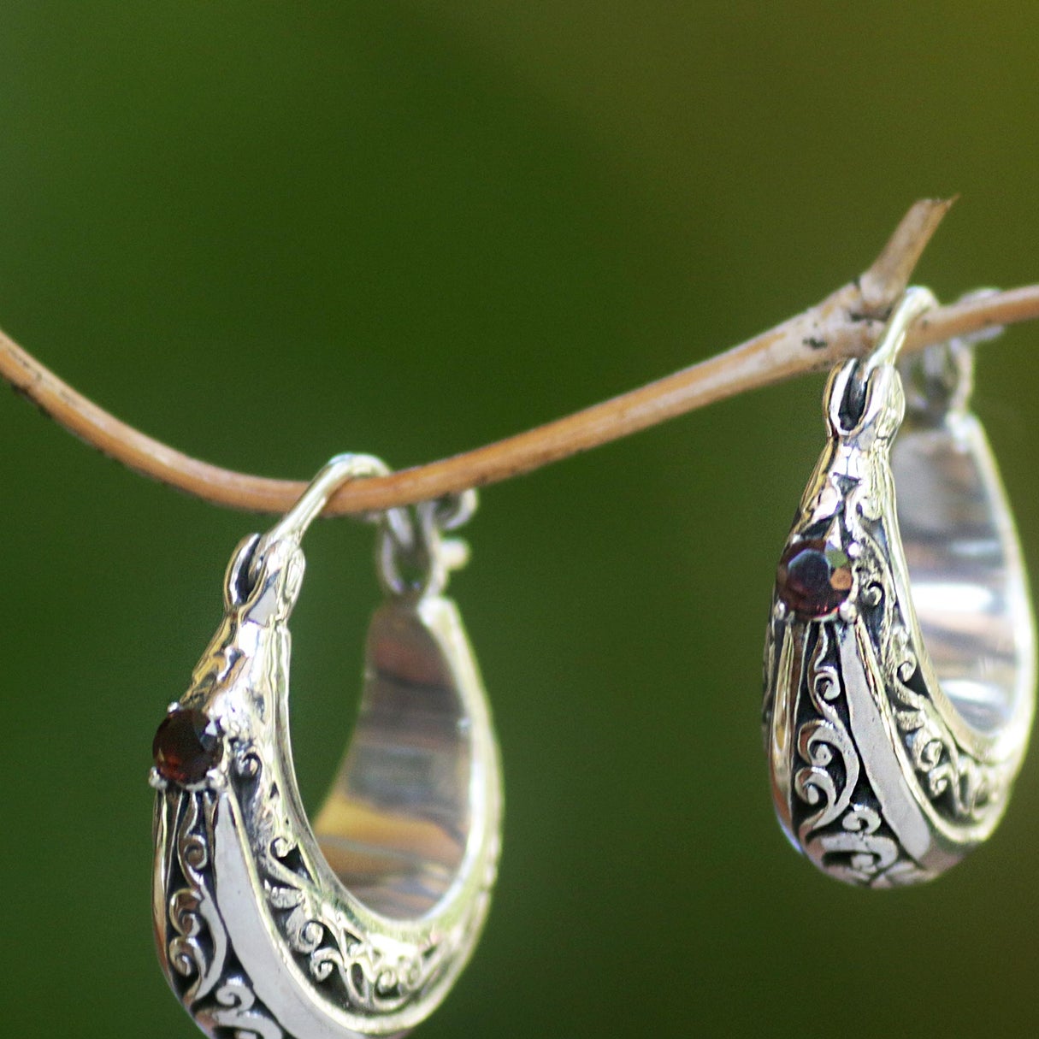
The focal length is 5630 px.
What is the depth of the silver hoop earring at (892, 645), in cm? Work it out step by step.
Opposite edges: (911, 287), (911, 883)
Actual span ≈ 2.4 cm
Span in pixels = 883 - 287 = 596 px
Depth = focal length * actual span / span in pixels = 5630 * 2.4 / 596 = 22.7 cm
